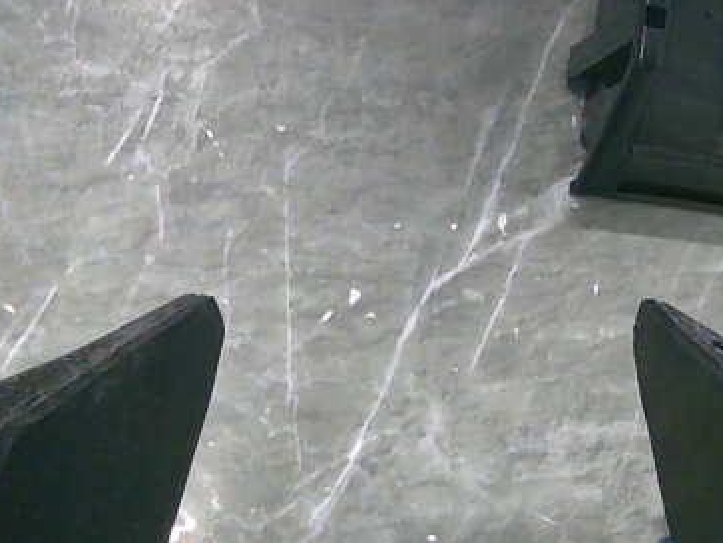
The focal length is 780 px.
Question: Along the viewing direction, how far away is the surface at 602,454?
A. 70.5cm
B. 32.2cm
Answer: B. 32.2cm

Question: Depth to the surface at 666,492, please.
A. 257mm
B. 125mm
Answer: B. 125mm

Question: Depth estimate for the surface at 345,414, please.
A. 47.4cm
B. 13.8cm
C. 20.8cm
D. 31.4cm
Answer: D. 31.4cm

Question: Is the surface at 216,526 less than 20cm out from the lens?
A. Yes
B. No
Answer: B. No

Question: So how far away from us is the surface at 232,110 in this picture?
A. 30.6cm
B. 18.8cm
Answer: A. 30.6cm

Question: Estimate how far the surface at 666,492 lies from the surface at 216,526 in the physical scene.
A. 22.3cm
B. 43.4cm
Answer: A. 22.3cm

